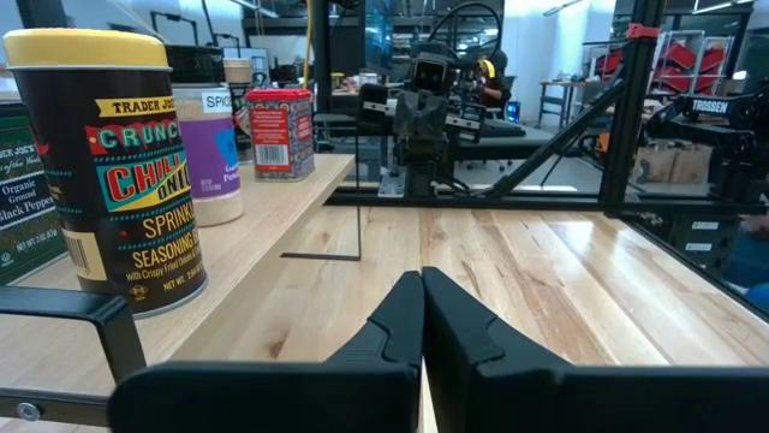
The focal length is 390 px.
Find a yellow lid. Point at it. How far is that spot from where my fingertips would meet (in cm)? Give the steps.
Where the fingertips would meet: at (423, 288), depth: about 11.0 cm
Yellow lid: at (39, 47), depth: about 12.8 cm
Forward = object depth - fingertip depth = 12.8 - 11.0 = 1.8 cm
Right of the fingertips: about -12.6 cm
Down from the fingertips: about -7.6 cm
Distance = sqrt(forward^2 + right^2 + down^2) = sqrt(1.8^2 + (-12.6)^2 + (-7.6)^2) = 14.8 cm
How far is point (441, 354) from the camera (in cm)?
7.7
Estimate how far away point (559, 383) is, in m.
0.03
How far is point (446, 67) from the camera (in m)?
0.54
